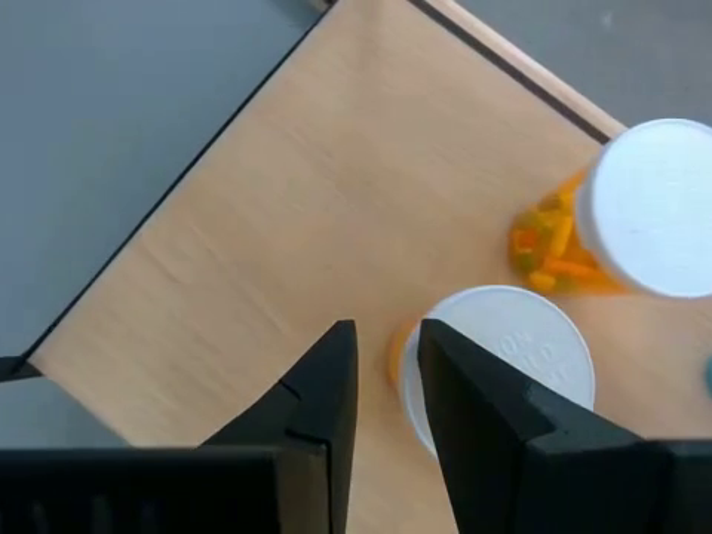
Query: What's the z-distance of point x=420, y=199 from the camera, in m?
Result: about 0.182 m
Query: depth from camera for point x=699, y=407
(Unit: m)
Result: about 0.178 m
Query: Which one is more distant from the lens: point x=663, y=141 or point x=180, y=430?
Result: point x=180, y=430
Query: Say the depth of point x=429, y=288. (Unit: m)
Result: about 0.179 m
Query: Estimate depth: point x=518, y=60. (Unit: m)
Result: about 0.197 m
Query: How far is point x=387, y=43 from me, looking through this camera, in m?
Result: about 0.187 m
